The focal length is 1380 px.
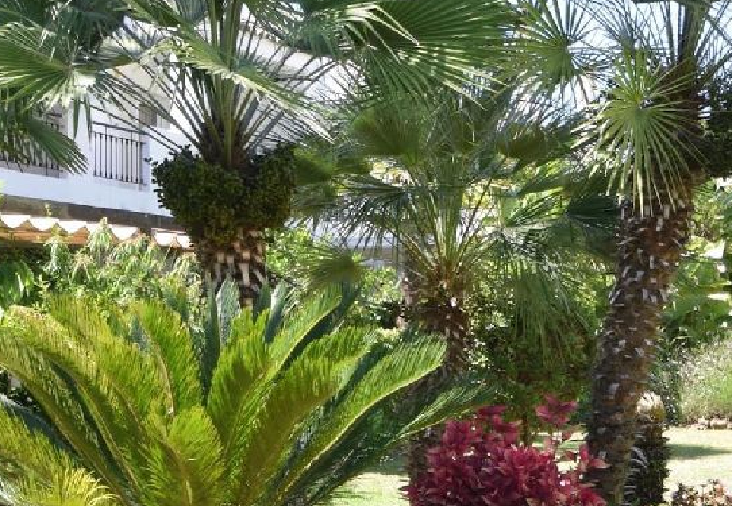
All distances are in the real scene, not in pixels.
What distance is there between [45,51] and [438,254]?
3706 millimetres

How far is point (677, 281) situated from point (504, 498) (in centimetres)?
1397

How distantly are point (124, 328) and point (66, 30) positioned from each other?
8.91ft

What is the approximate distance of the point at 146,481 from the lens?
531 cm

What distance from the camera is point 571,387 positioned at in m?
11.3

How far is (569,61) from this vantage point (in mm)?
8637

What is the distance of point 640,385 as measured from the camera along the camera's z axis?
354 inches

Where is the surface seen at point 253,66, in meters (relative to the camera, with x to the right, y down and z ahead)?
(-0.61, -0.99, 7.46)

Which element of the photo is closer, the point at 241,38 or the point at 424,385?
the point at 241,38

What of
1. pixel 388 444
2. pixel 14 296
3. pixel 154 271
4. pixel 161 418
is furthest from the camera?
pixel 154 271

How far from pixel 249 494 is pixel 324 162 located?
4.56m

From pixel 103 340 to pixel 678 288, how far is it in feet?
56.8

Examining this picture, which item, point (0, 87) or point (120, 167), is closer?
point (0, 87)

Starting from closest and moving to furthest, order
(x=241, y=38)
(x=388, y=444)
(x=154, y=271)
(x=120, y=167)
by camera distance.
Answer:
(x=388, y=444) < (x=241, y=38) < (x=154, y=271) < (x=120, y=167)

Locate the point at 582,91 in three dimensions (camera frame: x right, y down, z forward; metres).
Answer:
(1.39, -1.03, 9.05)

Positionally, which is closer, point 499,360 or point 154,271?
point 499,360

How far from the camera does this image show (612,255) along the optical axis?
9.97 meters

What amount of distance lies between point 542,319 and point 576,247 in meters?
0.60

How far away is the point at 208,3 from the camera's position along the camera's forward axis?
25.2ft

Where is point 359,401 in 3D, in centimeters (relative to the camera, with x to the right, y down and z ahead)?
(-3, 62, 575)

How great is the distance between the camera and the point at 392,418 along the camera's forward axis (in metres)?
6.95

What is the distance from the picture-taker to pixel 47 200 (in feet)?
66.5

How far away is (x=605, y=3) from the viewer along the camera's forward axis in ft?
29.2
